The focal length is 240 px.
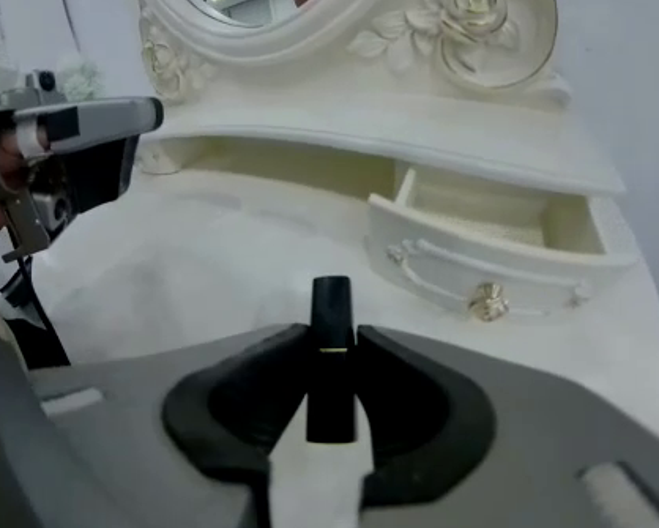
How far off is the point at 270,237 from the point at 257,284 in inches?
2.21

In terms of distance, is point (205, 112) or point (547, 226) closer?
point (547, 226)

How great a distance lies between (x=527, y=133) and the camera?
0.466ft

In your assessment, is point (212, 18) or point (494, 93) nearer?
point (494, 93)

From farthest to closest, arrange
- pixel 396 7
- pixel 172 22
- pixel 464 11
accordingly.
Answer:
pixel 172 22 > pixel 396 7 > pixel 464 11

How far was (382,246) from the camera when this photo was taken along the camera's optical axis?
6.57 inches

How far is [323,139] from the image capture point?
177mm

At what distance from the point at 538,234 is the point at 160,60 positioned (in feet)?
2.032

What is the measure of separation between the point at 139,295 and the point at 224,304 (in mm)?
114

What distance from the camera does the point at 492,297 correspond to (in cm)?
13.1

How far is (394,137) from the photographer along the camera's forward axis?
6.11 inches

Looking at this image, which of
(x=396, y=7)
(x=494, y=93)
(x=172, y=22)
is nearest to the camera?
(x=396, y=7)

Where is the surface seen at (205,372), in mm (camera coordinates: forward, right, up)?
(65, -35, -33)

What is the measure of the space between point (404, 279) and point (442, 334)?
0.049 meters

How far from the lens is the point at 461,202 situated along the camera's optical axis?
0.173 meters

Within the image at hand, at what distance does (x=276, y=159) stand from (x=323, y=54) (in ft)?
0.556

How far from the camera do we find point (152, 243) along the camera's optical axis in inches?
10.72

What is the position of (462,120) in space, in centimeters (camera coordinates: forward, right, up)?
(16.4, 11.7, 11.9)

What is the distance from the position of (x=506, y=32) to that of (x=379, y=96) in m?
0.150

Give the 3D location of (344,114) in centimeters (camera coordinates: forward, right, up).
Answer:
(19.9, 1.5, 14.3)

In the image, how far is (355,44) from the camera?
191mm

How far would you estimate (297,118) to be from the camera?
20.6 centimetres

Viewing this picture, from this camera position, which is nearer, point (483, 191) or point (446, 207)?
point (483, 191)
